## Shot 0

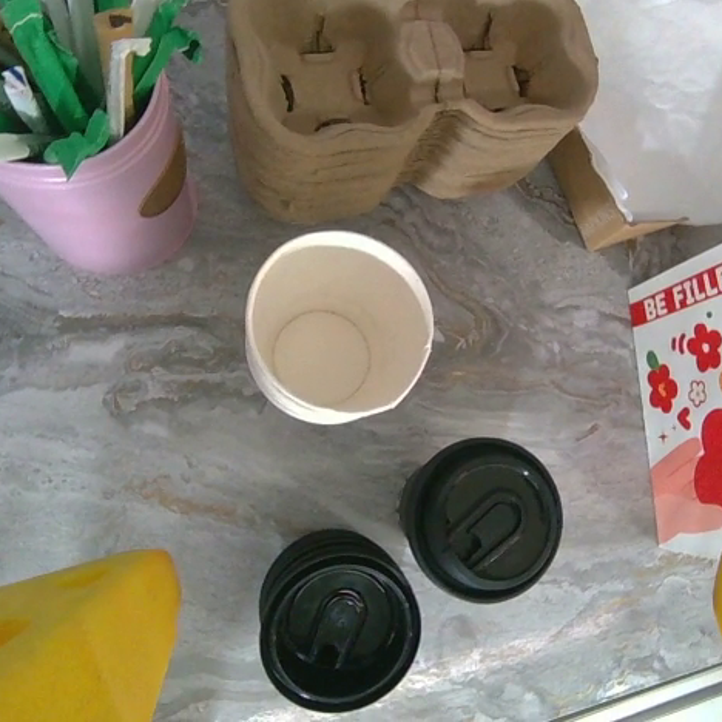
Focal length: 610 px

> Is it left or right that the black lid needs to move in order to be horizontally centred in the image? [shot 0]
Left.
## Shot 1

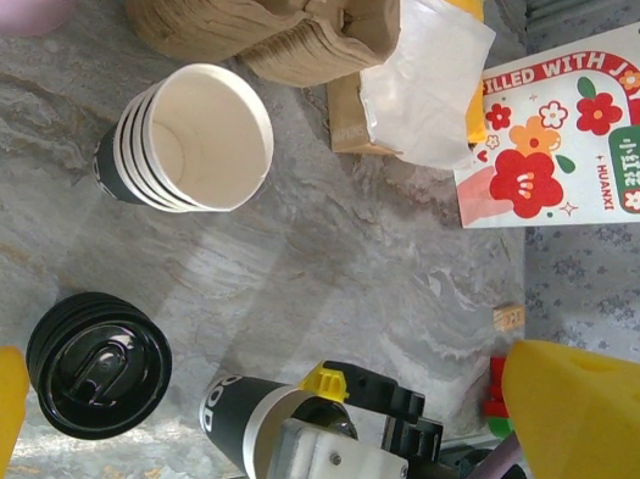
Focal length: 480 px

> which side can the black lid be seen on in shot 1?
Left.
